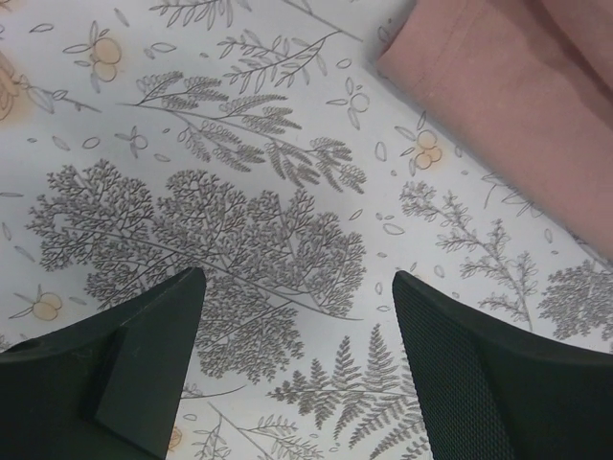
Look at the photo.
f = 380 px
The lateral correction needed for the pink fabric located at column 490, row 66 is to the right.
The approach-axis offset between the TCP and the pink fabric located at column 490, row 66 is 3in.
